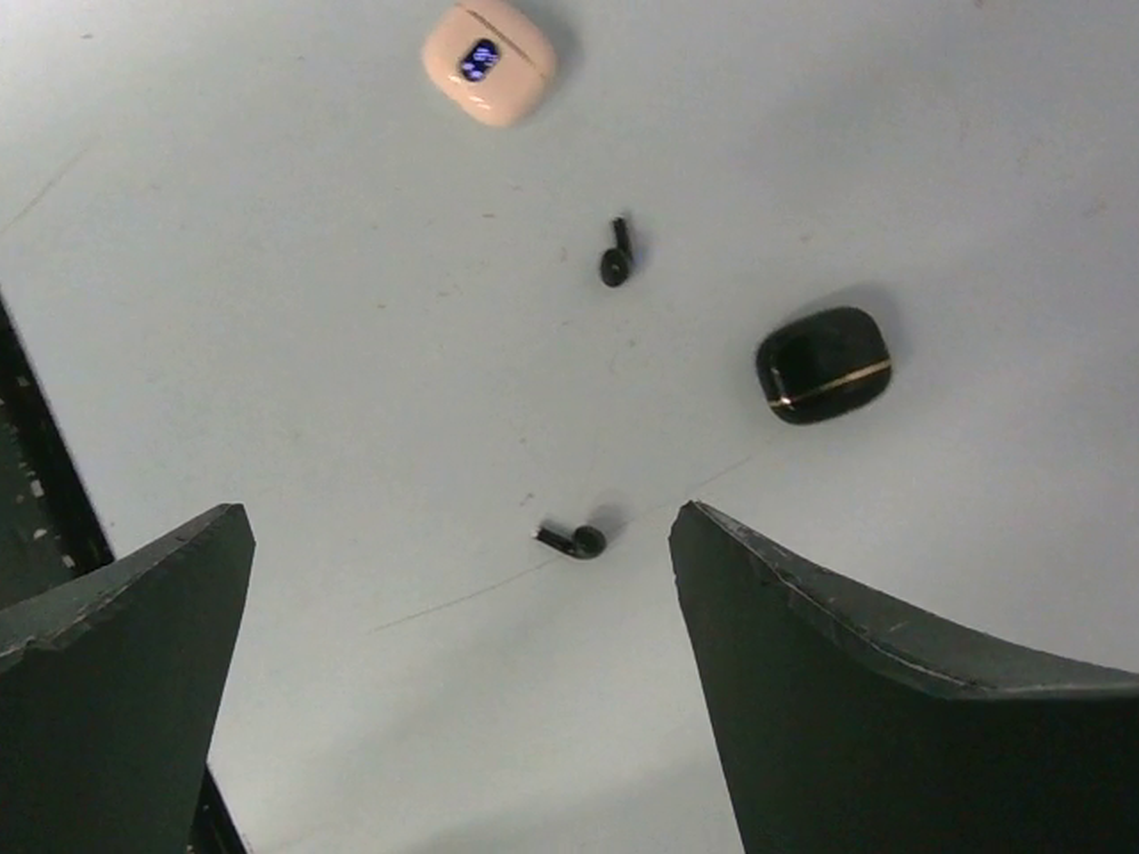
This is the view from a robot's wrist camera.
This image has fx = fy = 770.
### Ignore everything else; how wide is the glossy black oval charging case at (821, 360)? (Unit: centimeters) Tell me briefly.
I'd put it at 5.2 centimeters.

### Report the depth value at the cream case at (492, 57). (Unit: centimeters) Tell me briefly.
Depth: 31.8 centimeters.

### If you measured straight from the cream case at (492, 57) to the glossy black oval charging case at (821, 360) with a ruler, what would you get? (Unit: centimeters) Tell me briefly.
~18.6 centimeters

